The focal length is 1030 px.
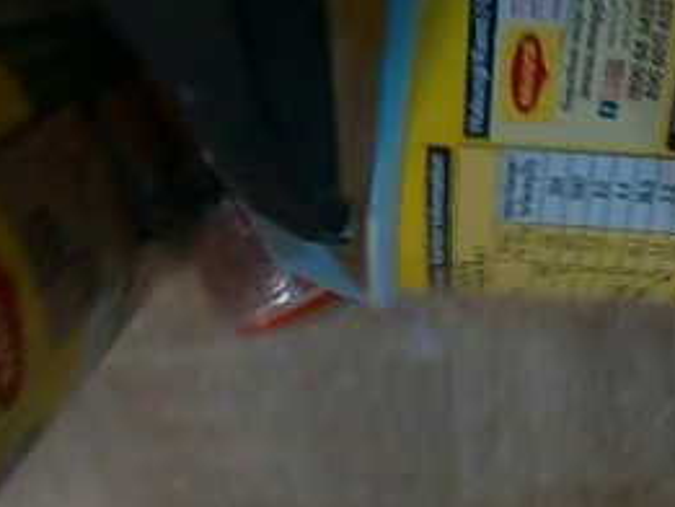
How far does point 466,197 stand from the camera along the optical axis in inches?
5.24

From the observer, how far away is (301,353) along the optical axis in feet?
0.805

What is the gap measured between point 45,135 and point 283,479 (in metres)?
0.132

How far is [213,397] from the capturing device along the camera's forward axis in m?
0.259

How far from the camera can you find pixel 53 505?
11.69 inches

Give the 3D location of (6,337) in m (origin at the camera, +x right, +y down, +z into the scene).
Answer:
(-0.044, 0.012, 0.142)

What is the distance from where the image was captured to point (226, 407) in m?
0.260

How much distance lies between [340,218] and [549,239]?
4.0 centimetres

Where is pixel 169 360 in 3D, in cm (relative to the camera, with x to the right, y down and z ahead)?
(-4.0, 2.7, 25.7)

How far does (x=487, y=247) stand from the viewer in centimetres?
13.9

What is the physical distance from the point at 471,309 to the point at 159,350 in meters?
0.080

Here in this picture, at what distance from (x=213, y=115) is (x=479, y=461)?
0.580 ft

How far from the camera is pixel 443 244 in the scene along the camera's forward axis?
0.140 metres

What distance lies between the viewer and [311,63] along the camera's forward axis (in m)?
0.094

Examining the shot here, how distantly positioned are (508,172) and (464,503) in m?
0.142

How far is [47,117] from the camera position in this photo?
0.165 m

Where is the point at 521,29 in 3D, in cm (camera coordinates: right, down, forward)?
(2.2, -2.6, 12.0)
